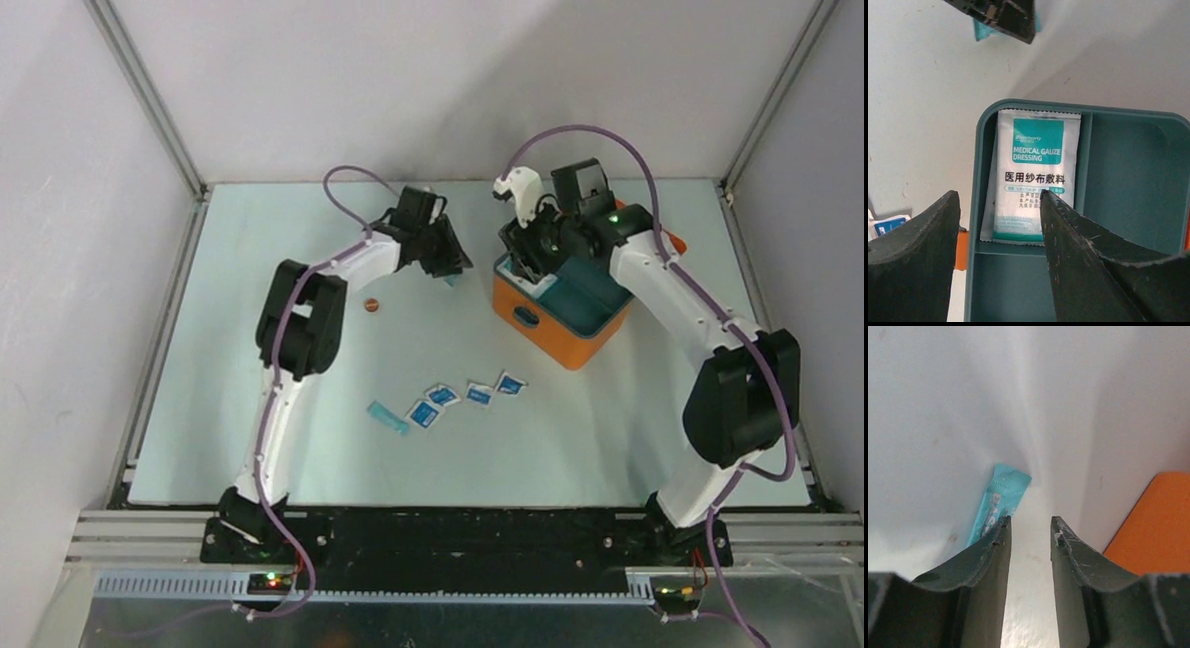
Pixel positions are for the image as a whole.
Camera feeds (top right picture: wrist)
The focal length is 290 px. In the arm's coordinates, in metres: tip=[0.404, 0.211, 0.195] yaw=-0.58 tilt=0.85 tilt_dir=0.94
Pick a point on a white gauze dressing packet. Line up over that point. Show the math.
White gauze dressing packet: at (1038, 167)
Spot straight below the gripper: (994, 182)
Gap right in the picture ≈ 0.031 m
Gap up in the picture ≈ 0.011 m
Picture right, in the arm's axes = (cos(yaw), sin(yaw)) = (cos(-0.58), sin(-0.58)) = (0.836, -0.548)
Picture up, in the arm's axes = (-sin(yaw), cos(yaw)) = (0.548, 0.836)
Move = gap right × picture right + gap up × picture up = 0.031 × (0.836, -0.548) + 0.011 × (0.548, 0.836) = (0.032, -0.008) m
New position = tip + move = (0.404, 0.211) + (0.032, -0.008) = (0.436, 0.203) m
Length of the move = √(0.032² + (-0.008)²) = 0.033 m
Lined up before moving (within 0.02 m)? 0.033 ≥ 0.02, so no
